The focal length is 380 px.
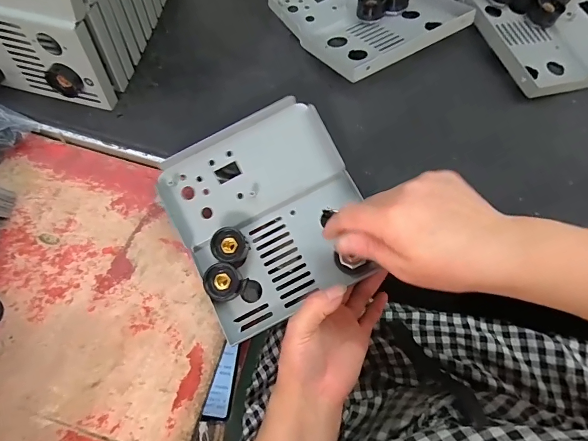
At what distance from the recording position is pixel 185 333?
0.32m

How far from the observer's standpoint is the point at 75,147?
0.37m

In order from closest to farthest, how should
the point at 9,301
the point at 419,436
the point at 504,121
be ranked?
1. the point at 419,436
2. the point at 9,301
3. the point at 504,121

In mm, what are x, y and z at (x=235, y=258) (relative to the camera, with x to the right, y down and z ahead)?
(-51, 33, 324)

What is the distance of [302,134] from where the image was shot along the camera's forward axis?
345 millimetres

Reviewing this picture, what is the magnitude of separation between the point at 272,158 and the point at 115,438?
0.854 ft

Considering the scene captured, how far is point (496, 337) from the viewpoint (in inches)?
17.37

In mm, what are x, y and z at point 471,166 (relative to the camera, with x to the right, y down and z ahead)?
(168, -52, 370)

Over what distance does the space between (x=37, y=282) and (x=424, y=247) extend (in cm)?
32.4

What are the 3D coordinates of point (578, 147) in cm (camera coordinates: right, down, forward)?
(27.9, -7.1, 38.6)

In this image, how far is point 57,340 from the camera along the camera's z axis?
306 mm

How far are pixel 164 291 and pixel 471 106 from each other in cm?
34.6

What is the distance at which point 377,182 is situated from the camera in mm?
360

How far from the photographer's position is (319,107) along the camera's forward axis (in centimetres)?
37.6

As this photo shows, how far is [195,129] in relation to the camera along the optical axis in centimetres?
37.1

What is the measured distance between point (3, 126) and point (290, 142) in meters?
0.28

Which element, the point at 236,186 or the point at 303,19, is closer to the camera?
the point at 236,186

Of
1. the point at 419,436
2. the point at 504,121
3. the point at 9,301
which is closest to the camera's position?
the point at 419,436

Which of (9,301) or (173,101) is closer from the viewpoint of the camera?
(9,301)

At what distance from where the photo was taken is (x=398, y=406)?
14.37 inches

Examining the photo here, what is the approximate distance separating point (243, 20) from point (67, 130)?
0.23m

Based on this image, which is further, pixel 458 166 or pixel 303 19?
pixel 303 19

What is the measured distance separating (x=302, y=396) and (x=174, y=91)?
1.027ft
